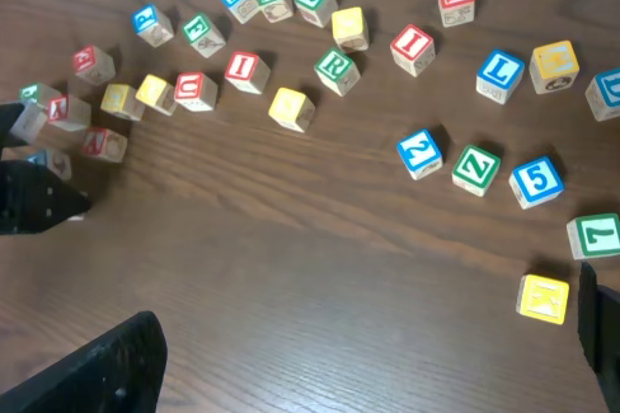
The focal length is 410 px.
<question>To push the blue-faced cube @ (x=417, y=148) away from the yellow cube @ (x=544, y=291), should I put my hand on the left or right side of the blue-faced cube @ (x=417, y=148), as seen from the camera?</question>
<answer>right</answer>
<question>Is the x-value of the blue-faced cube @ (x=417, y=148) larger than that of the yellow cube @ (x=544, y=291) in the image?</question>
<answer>no</answer>
